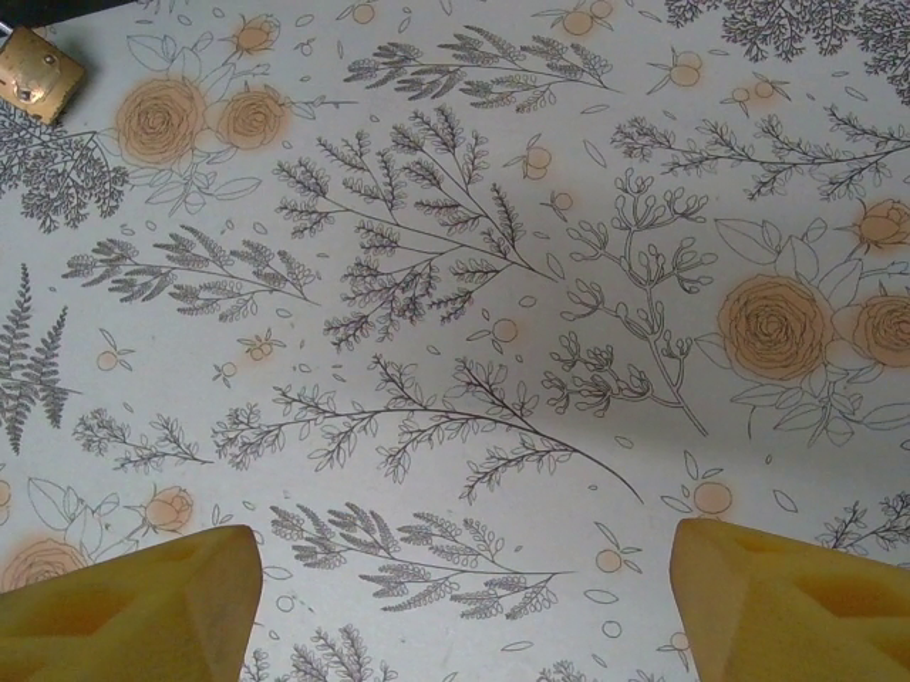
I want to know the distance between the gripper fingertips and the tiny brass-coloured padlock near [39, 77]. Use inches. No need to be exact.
Approx. 10 inches
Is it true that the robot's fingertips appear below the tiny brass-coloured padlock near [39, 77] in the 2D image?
Yes
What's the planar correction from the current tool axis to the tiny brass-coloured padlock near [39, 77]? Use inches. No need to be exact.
Left by 7 inches / up by 3 inches
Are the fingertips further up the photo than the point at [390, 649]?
Yes
